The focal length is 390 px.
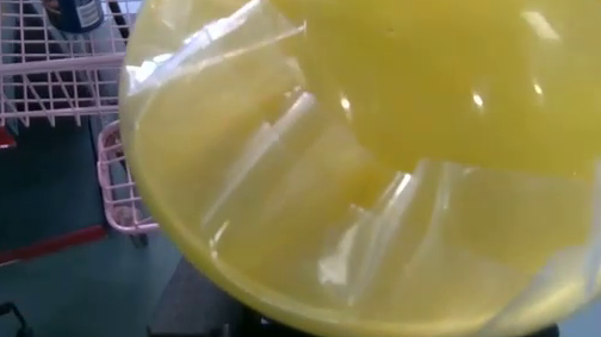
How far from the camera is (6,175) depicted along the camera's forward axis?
2.919ft

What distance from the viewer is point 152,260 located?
98.4cm

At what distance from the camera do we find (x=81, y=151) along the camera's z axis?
3.047 ft

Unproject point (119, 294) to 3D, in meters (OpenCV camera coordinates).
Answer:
(-0.431, 0.304, 0.951)

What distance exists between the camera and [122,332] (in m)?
0.930

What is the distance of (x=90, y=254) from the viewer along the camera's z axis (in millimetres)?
963

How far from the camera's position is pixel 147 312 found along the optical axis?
95.8cm

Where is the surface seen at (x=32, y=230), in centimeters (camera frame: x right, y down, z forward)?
(-58.8, 13.7, 86.8)

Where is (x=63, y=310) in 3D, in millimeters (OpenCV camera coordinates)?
(-548, 330, 921)

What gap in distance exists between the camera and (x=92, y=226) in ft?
2.921

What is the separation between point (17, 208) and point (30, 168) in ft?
0.311

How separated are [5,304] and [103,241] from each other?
222mm

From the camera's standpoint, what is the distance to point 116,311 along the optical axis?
3.083 ft

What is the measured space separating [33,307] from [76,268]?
0.381 feet

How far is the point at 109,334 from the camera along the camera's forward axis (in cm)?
92.4

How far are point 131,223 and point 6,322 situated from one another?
341 millimetres
